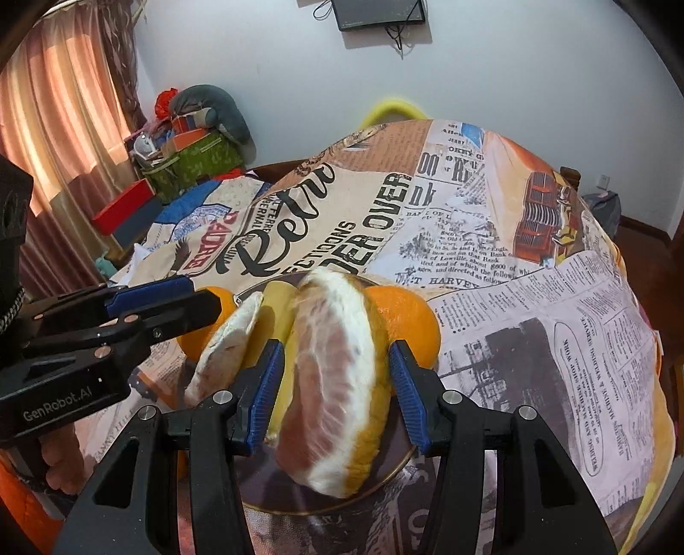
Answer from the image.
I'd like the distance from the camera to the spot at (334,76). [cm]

102.3 cm

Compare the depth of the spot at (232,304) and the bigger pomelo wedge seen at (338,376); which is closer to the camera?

the bigger pomelo wedge seen at (338,376)

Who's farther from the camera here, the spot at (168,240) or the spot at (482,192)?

the spot at (168,240)

